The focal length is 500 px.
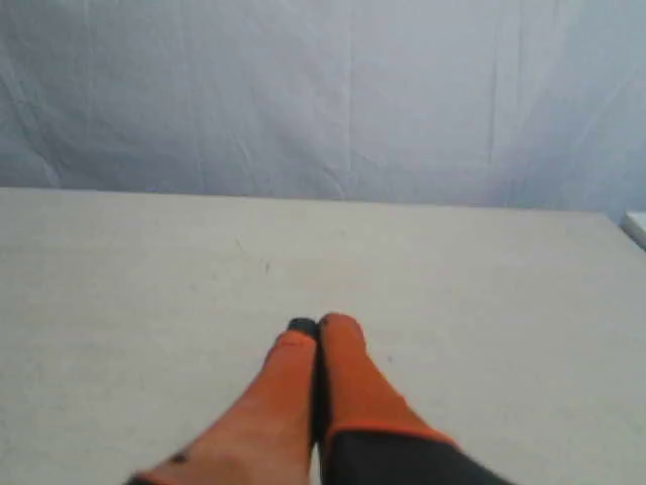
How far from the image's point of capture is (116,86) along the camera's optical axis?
2.679 ft

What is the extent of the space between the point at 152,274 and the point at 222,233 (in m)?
0.115

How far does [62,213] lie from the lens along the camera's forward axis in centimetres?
66.1

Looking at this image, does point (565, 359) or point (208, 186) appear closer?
point (565, 359)

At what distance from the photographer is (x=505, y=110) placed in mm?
812

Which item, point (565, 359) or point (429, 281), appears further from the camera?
point (429, 281)

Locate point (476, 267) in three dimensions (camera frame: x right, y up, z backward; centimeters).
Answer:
(18.3, -5.5, -58.8)

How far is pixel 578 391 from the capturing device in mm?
418

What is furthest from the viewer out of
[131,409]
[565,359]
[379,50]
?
[379,50]

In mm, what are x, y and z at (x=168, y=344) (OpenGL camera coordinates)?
(-135, -108, -438)

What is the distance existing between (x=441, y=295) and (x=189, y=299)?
0.863 ft

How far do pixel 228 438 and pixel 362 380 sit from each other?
0.027 metres

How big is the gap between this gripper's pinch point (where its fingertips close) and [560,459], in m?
0.323

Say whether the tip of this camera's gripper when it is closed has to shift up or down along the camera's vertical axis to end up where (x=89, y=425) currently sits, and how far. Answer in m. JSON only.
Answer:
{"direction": "down", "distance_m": 0.112}

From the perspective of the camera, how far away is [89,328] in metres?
0.452

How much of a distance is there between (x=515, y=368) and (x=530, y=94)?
0.515 meters

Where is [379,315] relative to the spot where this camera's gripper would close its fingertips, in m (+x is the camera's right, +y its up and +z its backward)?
(0.058, -0.063, -0.377)

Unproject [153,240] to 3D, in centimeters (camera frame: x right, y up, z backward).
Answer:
(-20.4, -2.5, -60.8)

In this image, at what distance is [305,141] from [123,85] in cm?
30.8

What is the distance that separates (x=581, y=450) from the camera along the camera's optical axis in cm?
36.5

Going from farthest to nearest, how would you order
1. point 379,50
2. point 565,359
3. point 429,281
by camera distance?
1. point 379,50
2. point 429,281
3. point 565,359

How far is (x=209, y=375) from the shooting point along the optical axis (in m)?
0.408

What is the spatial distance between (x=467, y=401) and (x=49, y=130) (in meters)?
0.801

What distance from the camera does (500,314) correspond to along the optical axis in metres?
0.508

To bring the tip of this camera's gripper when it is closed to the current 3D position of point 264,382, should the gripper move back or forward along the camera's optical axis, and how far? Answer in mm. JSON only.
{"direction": "back", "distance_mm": 35}

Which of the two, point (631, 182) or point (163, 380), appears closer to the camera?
point (163, 380)

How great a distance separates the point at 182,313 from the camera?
18.90 inches
